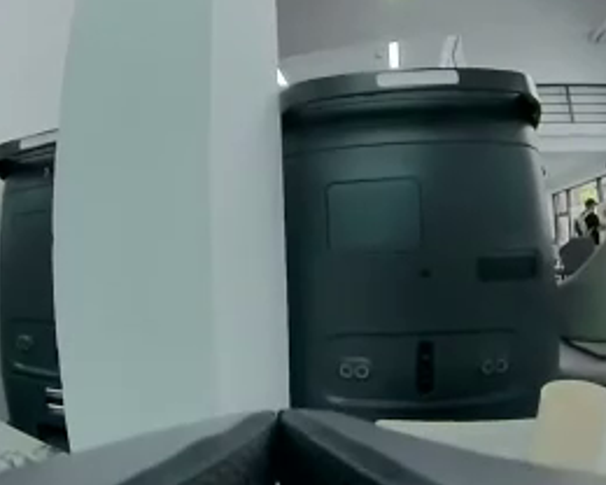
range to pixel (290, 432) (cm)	9.8
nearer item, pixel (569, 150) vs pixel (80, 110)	pixel (80, 110)
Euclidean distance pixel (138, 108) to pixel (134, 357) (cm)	24.6
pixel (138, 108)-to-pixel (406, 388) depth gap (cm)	22.4
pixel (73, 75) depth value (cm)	33.7
